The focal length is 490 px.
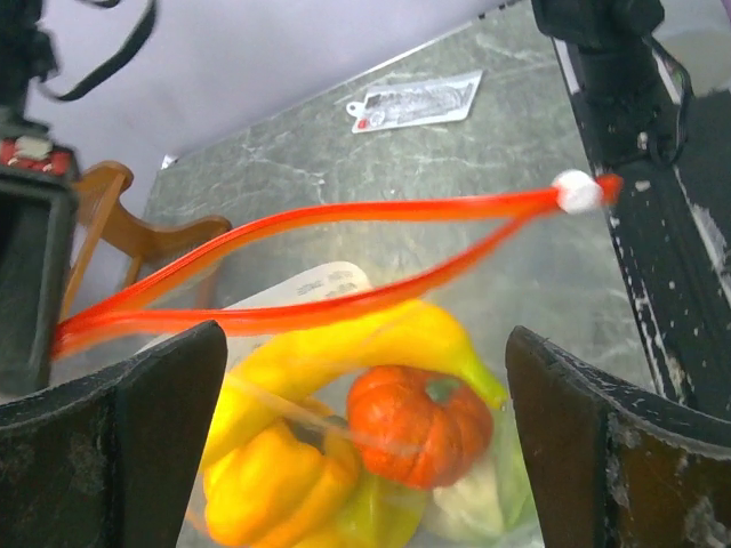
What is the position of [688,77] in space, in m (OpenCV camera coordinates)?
(0.303, -0.185, 0.448)

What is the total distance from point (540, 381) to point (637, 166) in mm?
392

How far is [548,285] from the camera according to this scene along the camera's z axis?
42.1cm

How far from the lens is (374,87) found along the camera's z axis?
70.1cm

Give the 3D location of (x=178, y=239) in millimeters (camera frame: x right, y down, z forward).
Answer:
(-268, -50, 720)

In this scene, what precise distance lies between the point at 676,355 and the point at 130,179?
1.987ft

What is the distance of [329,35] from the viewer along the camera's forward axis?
0.753m

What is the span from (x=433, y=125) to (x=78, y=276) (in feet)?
1.428

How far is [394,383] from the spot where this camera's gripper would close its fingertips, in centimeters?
11.4

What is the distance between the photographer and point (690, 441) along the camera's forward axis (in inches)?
2.59

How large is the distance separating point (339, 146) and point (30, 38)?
1.631 feet

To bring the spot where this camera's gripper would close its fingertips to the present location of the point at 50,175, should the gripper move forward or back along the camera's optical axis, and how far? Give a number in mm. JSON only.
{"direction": "forward", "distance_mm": 33}

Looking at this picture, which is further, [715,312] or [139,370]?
[715,312]

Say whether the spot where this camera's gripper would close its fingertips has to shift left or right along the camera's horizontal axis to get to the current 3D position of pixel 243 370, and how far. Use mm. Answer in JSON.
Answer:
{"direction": "left", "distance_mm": 60}

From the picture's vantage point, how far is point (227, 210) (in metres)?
0.740

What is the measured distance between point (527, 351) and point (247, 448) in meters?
0.171

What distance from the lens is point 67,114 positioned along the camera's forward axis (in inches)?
31.71

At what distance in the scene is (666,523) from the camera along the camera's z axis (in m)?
0.065

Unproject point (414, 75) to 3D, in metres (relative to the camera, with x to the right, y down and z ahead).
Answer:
(0.067, -0.271, 0.672)

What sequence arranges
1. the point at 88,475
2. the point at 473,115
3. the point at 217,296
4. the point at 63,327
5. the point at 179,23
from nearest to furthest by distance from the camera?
the point at 88,475 → the point at 63,327 → the point at 473,115 → the point at 217,296 → the point at 179,23

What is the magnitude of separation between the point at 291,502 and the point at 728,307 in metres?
0.324

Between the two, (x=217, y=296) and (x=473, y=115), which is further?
(x=217, y=296)

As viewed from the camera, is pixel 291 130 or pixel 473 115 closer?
pixel 473 115

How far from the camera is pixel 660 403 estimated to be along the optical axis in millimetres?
88

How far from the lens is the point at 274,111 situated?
877 mm

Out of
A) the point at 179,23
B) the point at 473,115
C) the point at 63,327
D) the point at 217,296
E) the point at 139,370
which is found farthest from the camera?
the point at 179,23

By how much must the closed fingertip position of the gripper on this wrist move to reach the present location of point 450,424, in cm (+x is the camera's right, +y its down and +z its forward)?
(4.4, 5.9, 10.1)
